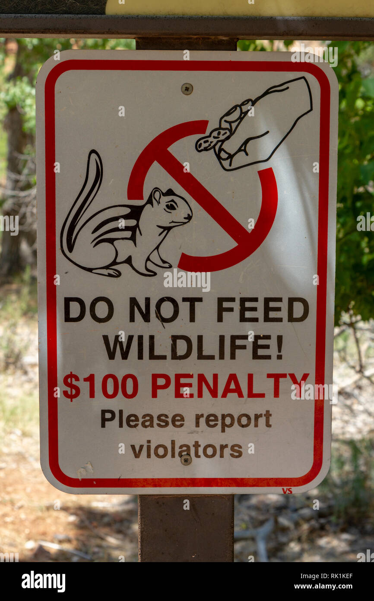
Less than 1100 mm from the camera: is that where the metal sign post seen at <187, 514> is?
Yes
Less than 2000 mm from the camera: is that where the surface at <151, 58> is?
Yes
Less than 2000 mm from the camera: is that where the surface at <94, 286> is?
Yes
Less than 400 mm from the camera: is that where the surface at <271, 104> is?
No
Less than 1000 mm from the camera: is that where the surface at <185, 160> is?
Yes
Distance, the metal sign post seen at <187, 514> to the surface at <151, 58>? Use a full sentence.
The surface at <151, 58> lies at a distance from the metal sign post seen at <187, 514> of about 46.3 cm.
